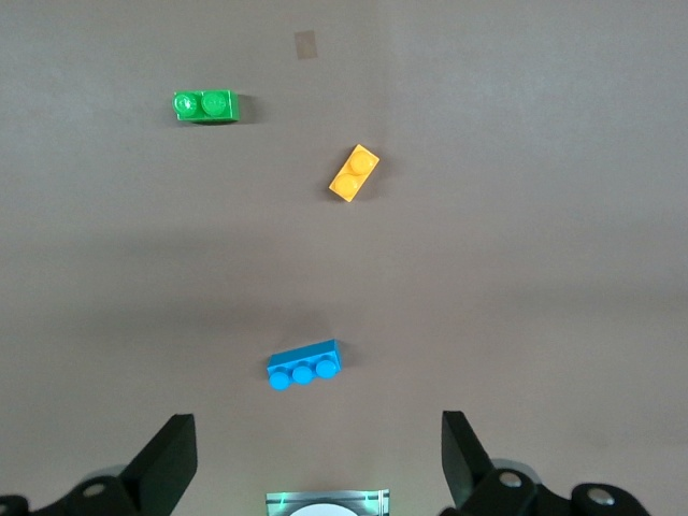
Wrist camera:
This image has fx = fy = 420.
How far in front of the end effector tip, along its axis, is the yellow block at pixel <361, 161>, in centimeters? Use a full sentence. Along where the gripper points, the separation between its tips and the yellow block at pixel <361, 161> is 32.8 cm.
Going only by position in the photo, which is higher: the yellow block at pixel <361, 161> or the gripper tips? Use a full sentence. The yellow block at pixel <361, 161> is higher in the photo.
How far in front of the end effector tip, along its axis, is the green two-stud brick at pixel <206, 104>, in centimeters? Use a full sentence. Along where the gripper points, the separation between its tips and the green two-stud brick at pixel <206, 104> is 31.3 cm.
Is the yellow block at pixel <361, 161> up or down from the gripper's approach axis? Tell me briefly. Move the gripper up.
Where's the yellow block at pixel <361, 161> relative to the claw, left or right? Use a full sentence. With the gripper as reference, the yellow block at pixel <361, 161> sits to the right.
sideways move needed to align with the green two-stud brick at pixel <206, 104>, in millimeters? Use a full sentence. Measured sideways from the fingers, the position of the green two-stud brick at pixel <206, 104> is 145 mm to the left.
